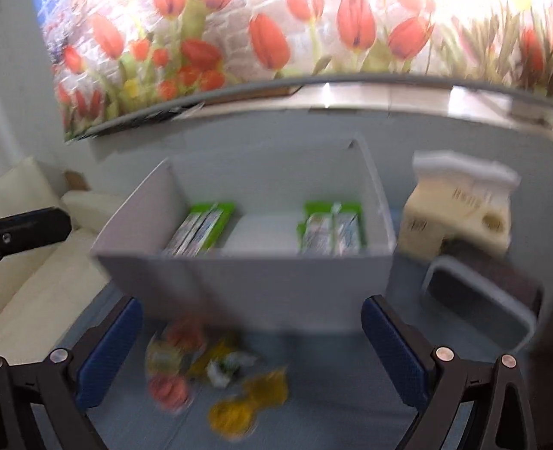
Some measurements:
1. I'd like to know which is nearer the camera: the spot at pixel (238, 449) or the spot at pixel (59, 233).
That's the spot at pixel (59, 233).
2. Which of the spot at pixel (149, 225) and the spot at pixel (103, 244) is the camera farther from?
The spot at pixel (149, 225) is the farther one.
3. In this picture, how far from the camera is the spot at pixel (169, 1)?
Depth: 12.6 in.
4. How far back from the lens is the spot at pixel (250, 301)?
It's 9.0 in away.
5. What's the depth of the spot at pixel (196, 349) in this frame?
About 9.6 in from the camera.
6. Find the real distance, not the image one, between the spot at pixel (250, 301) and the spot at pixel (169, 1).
The distance is about 19.9 in.
